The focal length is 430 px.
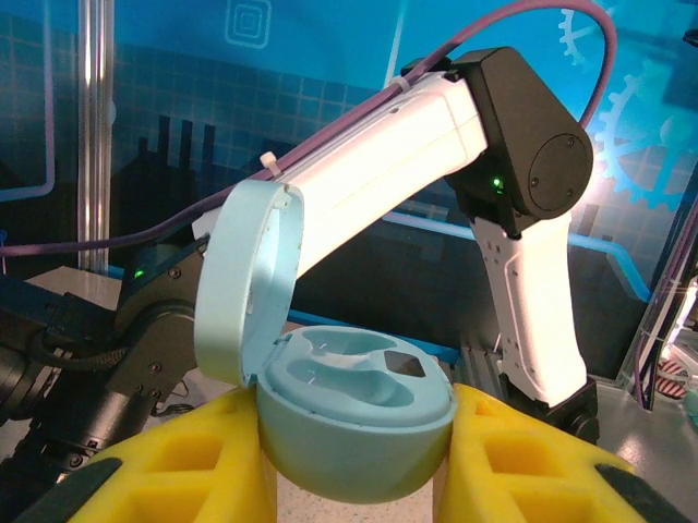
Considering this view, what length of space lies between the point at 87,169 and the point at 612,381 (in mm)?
1012

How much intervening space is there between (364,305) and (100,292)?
0.455 m

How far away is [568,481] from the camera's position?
58 mm

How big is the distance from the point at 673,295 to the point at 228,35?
83.2cm

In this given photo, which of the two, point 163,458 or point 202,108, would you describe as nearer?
point 163,458

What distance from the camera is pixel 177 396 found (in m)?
0.502

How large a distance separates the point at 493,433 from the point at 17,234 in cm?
82.2

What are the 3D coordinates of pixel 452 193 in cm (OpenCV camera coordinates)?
(17.2, -11.3, 70.9)

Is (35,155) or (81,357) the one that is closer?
(81,357)

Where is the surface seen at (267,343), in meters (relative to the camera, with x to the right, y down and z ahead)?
(-0.017, 0.018, 0.090)

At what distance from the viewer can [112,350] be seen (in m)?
0.221

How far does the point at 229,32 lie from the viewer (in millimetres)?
690

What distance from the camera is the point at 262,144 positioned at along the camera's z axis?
73.4cm

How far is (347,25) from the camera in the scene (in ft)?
2.175

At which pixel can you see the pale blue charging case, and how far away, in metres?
(360, 409), 0.067 metres

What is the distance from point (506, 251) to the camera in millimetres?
321

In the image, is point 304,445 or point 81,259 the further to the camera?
point 81,259

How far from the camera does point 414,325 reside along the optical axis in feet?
2.569
